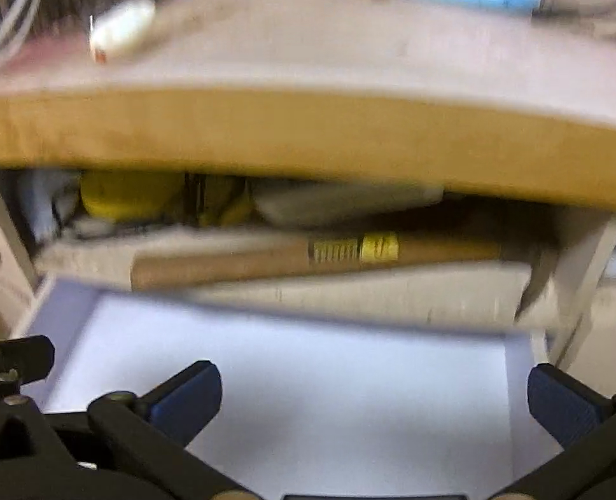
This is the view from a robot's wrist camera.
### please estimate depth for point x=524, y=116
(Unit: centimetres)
19.8

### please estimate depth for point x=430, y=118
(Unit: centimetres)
21.1

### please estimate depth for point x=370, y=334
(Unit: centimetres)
41.6

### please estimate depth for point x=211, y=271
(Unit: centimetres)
33.8

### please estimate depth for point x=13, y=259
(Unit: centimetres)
35.7

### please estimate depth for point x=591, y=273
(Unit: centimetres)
27.3

